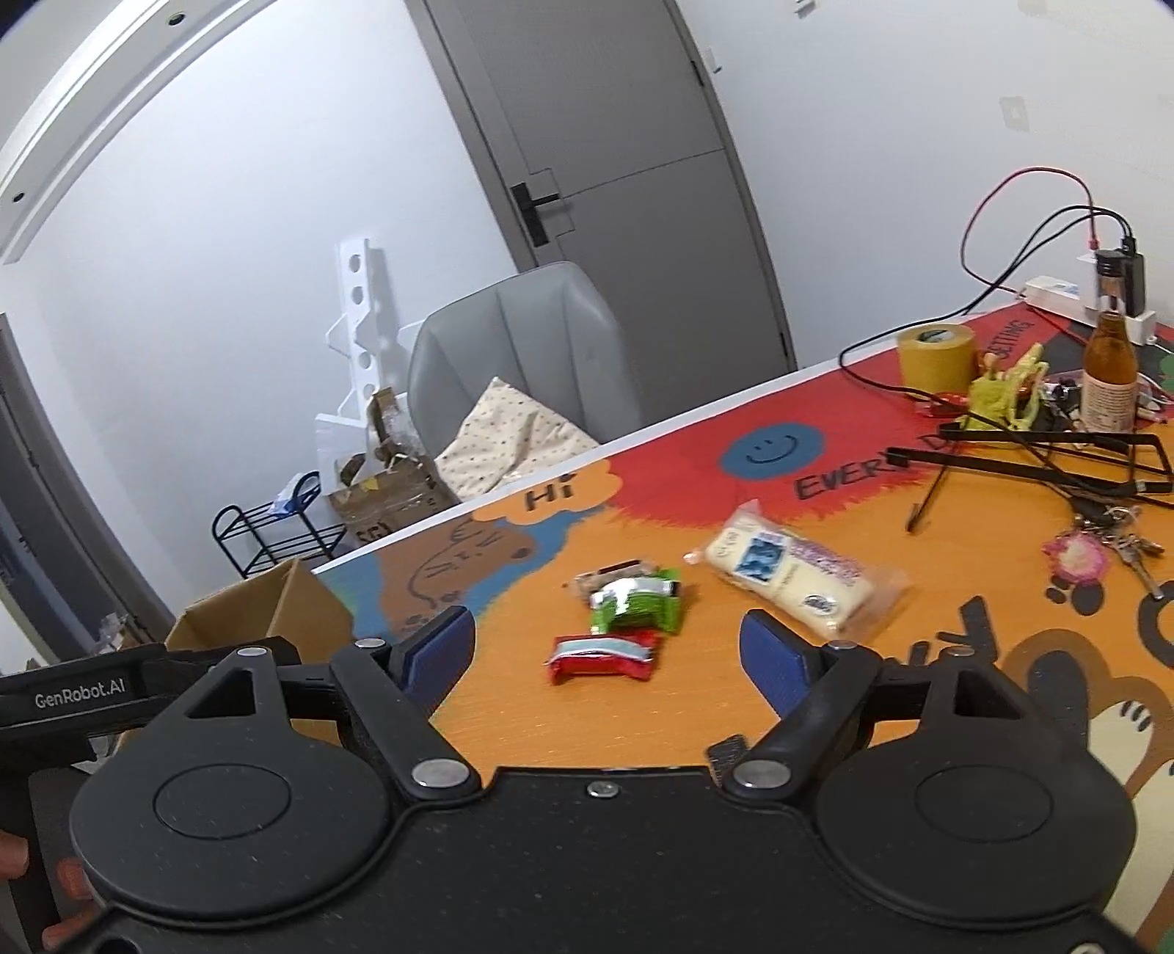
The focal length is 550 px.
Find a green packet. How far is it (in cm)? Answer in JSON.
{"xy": [642, 601], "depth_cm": 33.8}
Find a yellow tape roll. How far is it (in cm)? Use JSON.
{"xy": [939, 356], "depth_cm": 41.4}
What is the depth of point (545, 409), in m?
1.09
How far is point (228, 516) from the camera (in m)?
2.14
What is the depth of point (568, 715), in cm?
30.8
